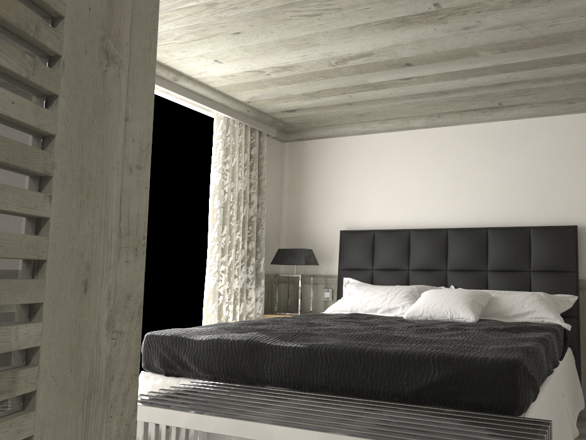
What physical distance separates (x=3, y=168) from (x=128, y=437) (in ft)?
1.94

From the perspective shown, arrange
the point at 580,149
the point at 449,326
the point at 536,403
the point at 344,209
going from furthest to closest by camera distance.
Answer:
1. the point at 344,209
2. the point at 580,149
3. the point at 449,326
4. the point at 536,403

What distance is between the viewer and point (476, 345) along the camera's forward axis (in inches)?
110

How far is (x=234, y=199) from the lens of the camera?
5.55m

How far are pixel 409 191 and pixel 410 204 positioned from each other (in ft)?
0.44

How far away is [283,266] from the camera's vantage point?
6.39 m

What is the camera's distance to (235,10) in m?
3.54

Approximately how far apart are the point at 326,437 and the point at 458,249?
11.6 feet

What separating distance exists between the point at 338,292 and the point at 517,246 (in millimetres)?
1920

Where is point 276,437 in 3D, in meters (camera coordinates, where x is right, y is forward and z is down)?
(-0.06, 2.13, 0.83)

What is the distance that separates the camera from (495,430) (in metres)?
2.03

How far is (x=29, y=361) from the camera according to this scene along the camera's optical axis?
0.90 metres

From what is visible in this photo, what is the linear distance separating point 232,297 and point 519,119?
3.30 m

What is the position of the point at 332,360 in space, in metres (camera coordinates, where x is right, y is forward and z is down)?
(0.20, 2.74, 0.70)

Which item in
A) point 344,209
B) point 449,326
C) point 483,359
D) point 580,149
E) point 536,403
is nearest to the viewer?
point 483,359

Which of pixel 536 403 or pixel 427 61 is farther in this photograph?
pixel 427 61

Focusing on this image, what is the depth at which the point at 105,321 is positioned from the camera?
1.07m

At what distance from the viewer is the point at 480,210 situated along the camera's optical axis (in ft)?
17.2

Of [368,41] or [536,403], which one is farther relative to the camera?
[368,41]

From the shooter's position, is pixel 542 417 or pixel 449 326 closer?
pixel 542 417

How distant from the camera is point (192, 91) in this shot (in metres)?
4.95

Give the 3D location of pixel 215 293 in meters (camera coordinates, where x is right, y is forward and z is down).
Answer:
(-0.71, 5.27, 0.69)

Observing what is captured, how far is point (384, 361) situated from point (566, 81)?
314cm
